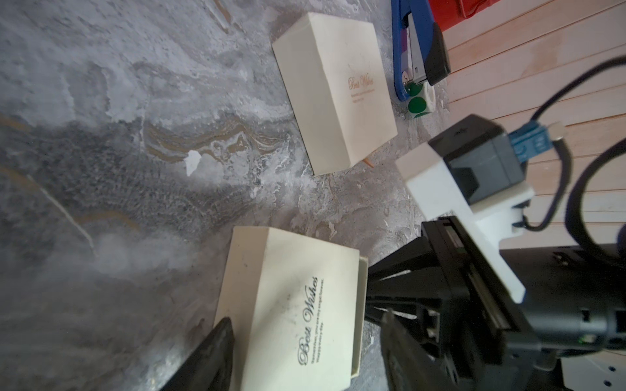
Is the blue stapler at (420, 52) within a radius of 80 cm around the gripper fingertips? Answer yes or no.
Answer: yes
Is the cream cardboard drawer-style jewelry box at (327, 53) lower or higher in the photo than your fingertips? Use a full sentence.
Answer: The cream cardboard drawer-style jewelry box at (327, 53) is higher in the photo.
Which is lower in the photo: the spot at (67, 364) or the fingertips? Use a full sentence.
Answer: In the photo, the spot at (67, 364) appears lower than the fingertips.
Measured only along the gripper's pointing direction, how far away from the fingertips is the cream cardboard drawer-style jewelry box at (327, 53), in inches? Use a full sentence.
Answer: Projected onto the approach axis, the distance from the fingertips to the cream cardboard drawer-style jewelry box at (327, 53) comes to 3.9 in.
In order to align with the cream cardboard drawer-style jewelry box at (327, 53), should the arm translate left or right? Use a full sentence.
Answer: Measured against the claw, the cream cardboard drawer-style jewelry box at (327, 53) lies right.
